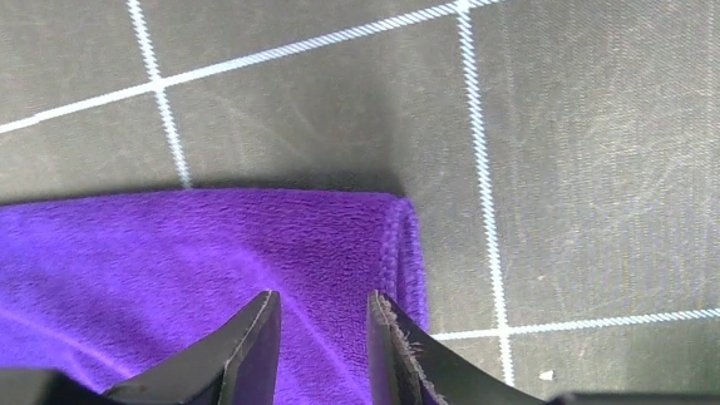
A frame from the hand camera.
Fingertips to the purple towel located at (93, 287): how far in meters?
0.105

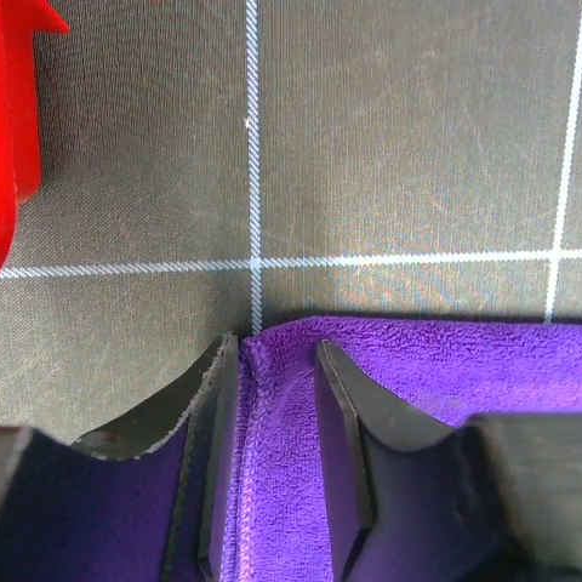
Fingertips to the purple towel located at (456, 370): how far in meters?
0.063

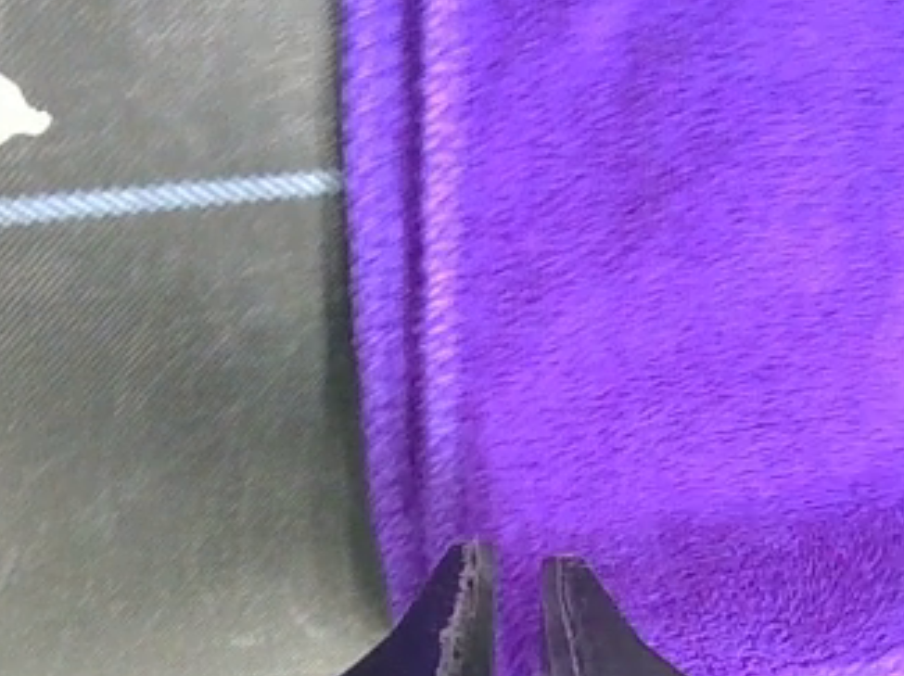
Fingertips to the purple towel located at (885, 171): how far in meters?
0.087

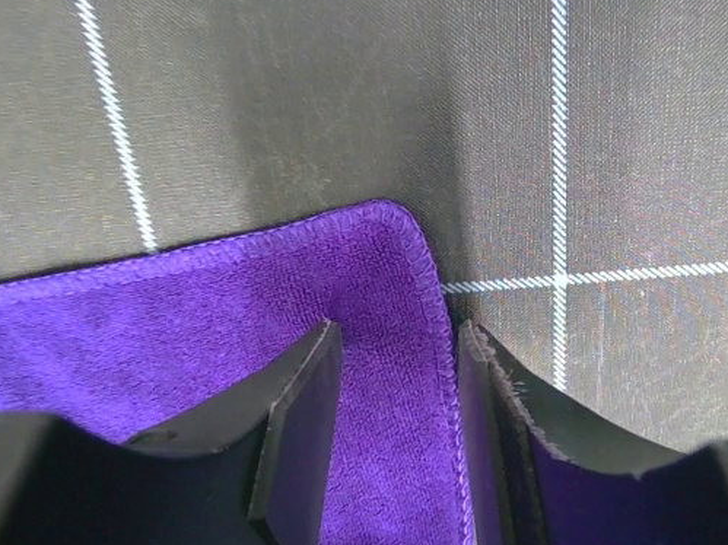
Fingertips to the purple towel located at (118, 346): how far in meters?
0.078

